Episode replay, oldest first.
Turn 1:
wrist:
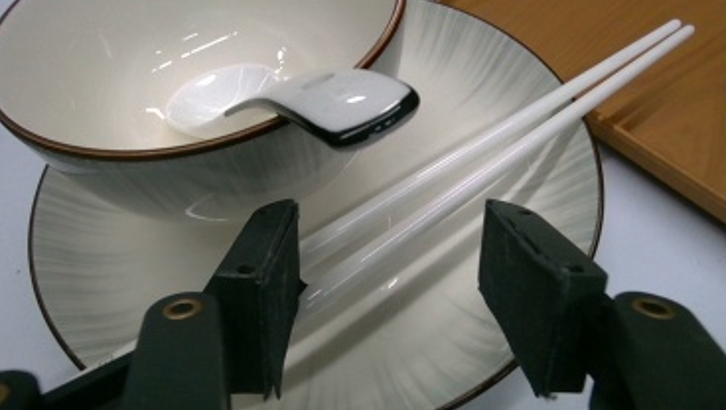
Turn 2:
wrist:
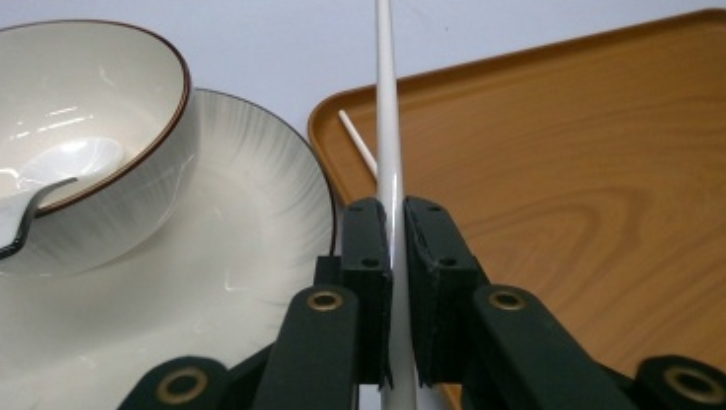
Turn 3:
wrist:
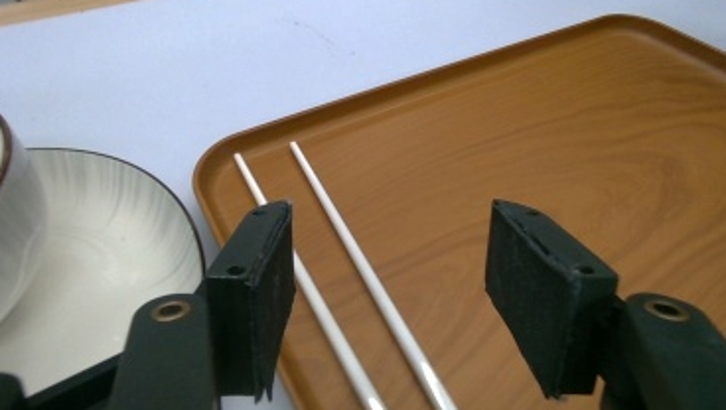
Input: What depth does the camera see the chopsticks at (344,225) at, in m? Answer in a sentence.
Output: From where the picture was taken, the chopsticks at (344,225) are about 0.208 meters away.
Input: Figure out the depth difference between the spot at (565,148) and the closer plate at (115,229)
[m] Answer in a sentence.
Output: How much farther the spot at (565,148) is than the plate at (115,229) from the camera: 0.067 meters.
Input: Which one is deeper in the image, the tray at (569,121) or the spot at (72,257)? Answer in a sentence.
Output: Of the spot at (72,257) and the tray at (569,121), the more remote from the camera is the tray at (569,121).
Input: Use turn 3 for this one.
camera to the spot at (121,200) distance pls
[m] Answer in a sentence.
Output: Measured from the camera, the spot at (121,200) is 0.194 meters away.
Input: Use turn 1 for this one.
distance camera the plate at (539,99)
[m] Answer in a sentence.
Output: In camera coordinates, the plate at (539,99) has a depth of 0.154 meters.
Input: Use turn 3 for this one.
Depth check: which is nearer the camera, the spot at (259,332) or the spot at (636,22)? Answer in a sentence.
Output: In the depth comparison of the spot at (259,332) and the spot at (636,22), the closer one is the spot at (259,332).
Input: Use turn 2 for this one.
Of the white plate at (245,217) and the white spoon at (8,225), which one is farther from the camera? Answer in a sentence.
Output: Measured from the camera, the farther of the white spoon at (8,225) and the white plate at (245,217) is the white plate.
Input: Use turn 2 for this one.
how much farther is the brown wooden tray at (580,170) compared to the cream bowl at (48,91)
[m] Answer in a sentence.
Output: The difference in camera distance, the brown wooden tray at (580,170) minus the cream bowl at (48,91), is 0.059 meters.
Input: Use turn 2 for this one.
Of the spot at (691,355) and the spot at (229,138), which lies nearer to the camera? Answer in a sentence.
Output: Comparing the spot at (691,355) with the spot at (229,138), the nearer to the camera is the spot at (691,355).
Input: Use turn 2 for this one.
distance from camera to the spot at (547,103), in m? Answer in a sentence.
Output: The distance between the lens and the spot at (547,103) is 0.277 meters.
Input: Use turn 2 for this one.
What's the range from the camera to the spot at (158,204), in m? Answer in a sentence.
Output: The scene depth at the spot at (158,204) is 0.149 meters.
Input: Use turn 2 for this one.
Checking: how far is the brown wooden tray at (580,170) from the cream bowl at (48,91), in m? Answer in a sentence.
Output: distance from the brown wooden tray at (580,170) to the cream bowl at (48,91) is roughly 0.267 meters
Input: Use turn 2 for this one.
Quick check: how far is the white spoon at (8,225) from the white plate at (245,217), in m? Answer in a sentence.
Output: distance from the white spoon at (8,225) to the white plate at (245,217) is roughly 0.107 meters
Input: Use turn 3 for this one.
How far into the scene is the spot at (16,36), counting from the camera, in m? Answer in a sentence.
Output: The estimated depth of the spot at (16,36) from the camera is 0.312 meters.
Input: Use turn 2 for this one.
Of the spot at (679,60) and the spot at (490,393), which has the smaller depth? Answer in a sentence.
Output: Measured from the camera, the closer of the spot at (679,60) and the spot at (490,393) is the spot at (490,393).
